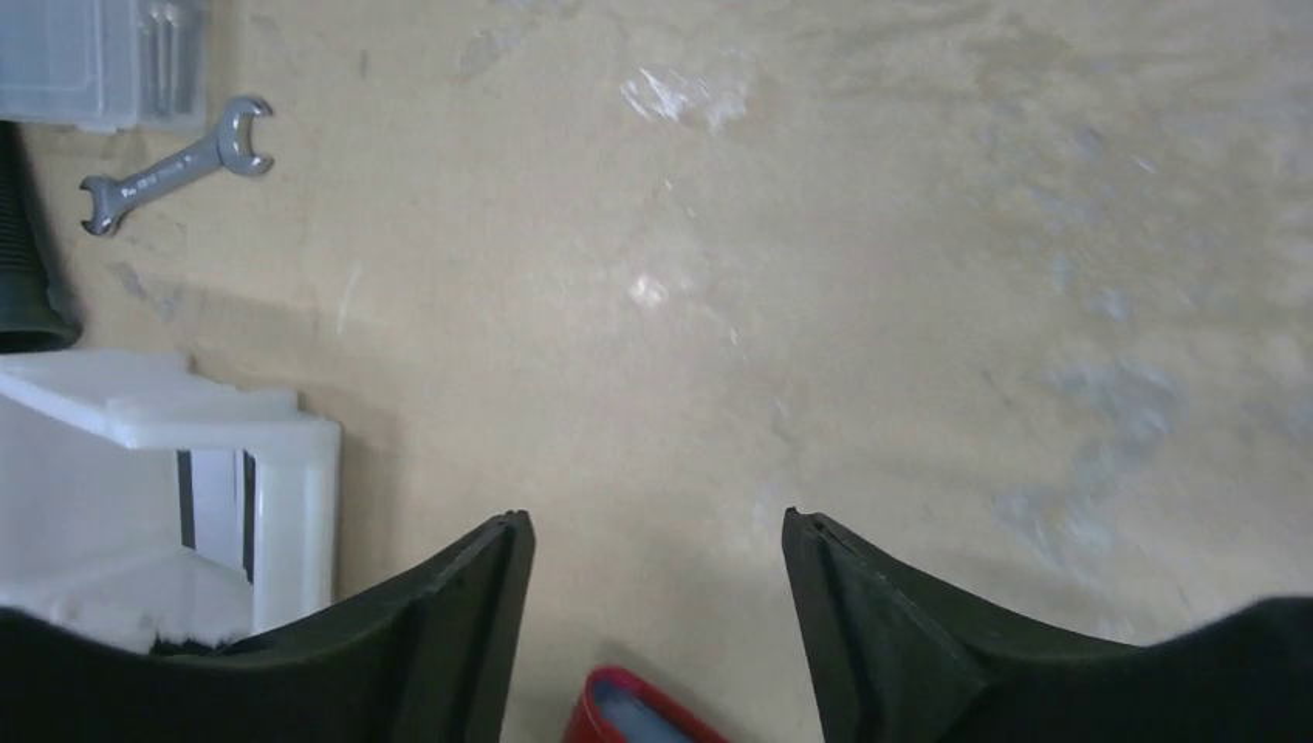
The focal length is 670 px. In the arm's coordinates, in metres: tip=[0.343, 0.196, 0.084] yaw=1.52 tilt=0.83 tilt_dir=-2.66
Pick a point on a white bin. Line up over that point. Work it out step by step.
White bin: pixel (102, 409)
Spot straight below the gripper: (777, 482)
Gap right in the image ≈ -0.237 m
Gap up in the image ≈ 0.021 m
Image right, in the arm's axes = (cos(yaw), sin(yaw)) = (cos(1.52), sin(1.52)) = (0.051, 0.999)
Image up, in the arm's axes = (-sin(yaw), cos(yaw)) = (-0.999, 0.051)
Move = gap right × image right + gap up × image up = -0.237 × (0.051, 0.999) + 0.021 × (-0.999, 0.051) = (-0.033, -0.236) m
New position = tip + move = (0.343, 0.196) + (-0.033, -0.236) = (0.310, -0.040) m
Length of the move = √((-0.033)² + (-0.236)²) = 0.238 m
Already lined up (within 0.02 m)? 0.238 ≥ 0.02, so no
